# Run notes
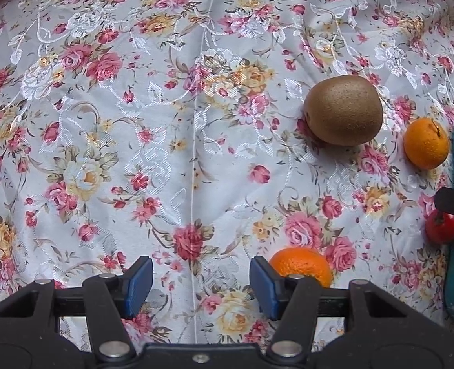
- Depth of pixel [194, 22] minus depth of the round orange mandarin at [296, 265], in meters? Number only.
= 0.056
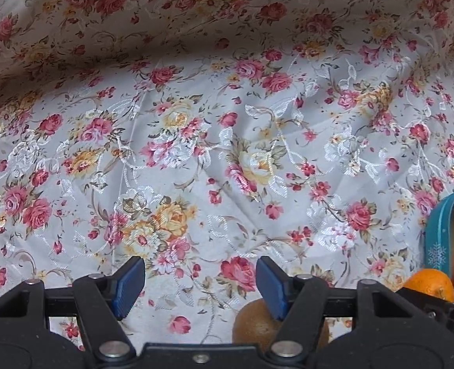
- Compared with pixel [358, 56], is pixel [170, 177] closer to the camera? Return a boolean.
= True
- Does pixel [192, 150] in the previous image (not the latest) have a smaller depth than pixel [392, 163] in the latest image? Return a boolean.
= True
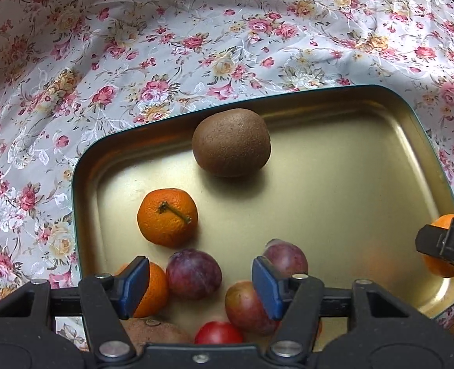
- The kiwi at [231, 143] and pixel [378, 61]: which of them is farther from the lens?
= pixel [378, 61]
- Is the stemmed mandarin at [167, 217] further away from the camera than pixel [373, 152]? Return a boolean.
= False
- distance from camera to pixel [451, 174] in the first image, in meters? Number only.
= 0.223
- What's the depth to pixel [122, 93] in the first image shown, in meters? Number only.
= 0.200
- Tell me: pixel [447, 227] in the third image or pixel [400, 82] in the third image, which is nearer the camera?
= pixel [447, 227] in the third image
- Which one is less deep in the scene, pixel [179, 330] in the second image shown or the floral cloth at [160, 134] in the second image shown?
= pixel [179, 330] in the second image shown
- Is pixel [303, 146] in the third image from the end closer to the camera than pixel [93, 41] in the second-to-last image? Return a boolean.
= True
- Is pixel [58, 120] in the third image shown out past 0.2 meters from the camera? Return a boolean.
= True
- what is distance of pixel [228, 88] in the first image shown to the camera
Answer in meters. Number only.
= 0.210
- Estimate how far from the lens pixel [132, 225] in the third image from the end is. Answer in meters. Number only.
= 0.183
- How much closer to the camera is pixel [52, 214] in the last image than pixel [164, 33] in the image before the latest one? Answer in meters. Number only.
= 0.037
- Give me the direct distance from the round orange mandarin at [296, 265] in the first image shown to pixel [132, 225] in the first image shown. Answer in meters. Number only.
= 0.106
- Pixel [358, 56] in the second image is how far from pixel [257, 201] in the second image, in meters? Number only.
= 0.194
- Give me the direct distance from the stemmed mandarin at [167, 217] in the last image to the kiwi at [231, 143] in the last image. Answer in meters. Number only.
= 0.067
